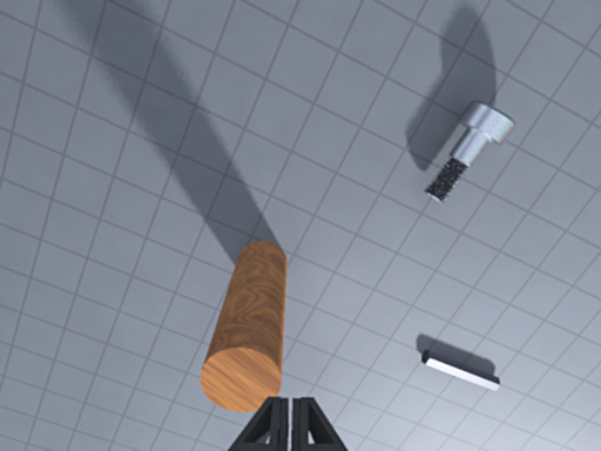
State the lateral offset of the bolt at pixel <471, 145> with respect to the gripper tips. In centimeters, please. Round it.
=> right 8 centimeters
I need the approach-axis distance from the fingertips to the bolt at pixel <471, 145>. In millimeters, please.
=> 90 millimeters
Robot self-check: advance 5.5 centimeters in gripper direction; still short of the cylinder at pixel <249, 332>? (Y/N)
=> N
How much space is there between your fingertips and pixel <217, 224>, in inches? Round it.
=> 4 inches
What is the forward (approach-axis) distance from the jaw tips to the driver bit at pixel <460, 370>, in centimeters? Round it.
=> 10 centimeters
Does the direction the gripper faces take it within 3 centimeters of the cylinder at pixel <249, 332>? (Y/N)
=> Y
